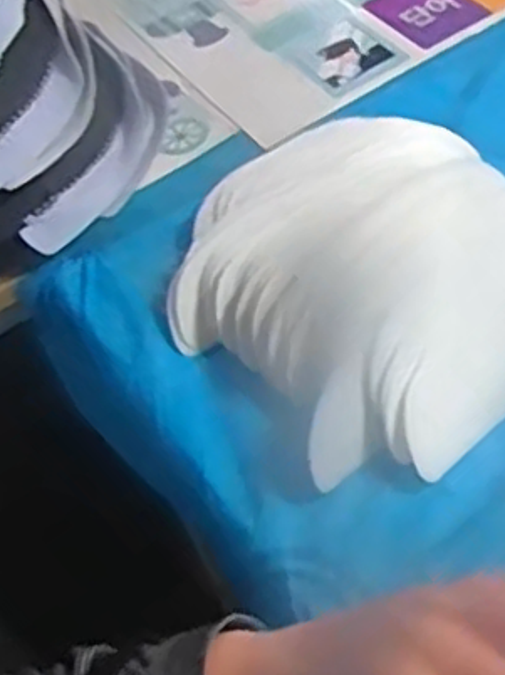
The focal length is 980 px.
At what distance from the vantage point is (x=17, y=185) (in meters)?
0.630

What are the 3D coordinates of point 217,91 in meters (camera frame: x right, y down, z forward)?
(-0.027, -0.196, 0.786)

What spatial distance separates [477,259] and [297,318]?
112 millimetres

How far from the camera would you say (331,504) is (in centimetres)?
53.5

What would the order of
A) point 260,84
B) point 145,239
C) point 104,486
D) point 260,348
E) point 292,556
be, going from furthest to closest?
point 104,486 > point 260,84 > point 145,239 > point 260,348 > point 292,556

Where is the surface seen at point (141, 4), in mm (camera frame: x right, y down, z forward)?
(-96, -294, 875)

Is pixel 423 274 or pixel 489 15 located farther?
pixel 489 15

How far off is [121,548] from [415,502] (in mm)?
440

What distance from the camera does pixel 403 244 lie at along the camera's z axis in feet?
1.872

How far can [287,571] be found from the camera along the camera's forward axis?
52.2 centimetres

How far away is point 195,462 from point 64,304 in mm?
144

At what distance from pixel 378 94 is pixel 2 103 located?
0.938 feet

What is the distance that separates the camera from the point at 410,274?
0.560 meters

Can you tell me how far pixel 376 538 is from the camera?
0.528m

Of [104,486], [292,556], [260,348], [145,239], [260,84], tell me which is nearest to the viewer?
[292,556]

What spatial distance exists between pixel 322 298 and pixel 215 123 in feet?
0.798

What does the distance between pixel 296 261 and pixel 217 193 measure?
10.0cm

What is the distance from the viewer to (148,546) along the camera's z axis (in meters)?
0.906

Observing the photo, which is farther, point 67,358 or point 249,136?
point 249,136

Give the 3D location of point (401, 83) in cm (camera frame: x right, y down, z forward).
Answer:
(11.7, -19.9, 75.1)

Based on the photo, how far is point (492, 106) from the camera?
71.7 cm

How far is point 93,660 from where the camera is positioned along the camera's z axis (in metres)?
0.438

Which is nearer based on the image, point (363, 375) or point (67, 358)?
point (363, 375)
